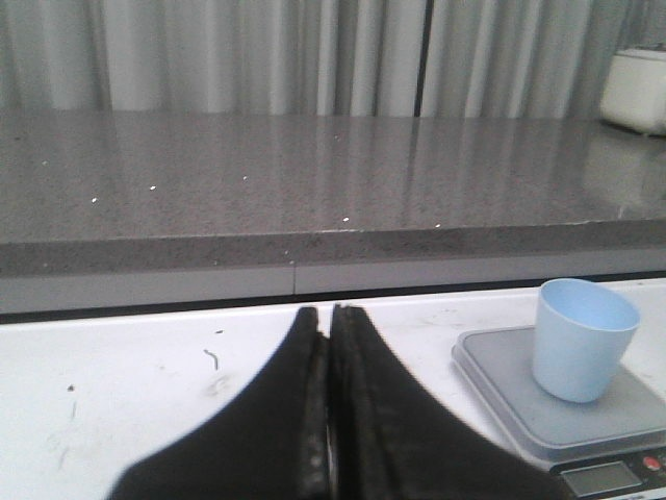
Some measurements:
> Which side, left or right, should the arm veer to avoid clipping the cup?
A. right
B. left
B. left
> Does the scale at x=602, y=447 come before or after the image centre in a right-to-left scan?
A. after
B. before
B. before
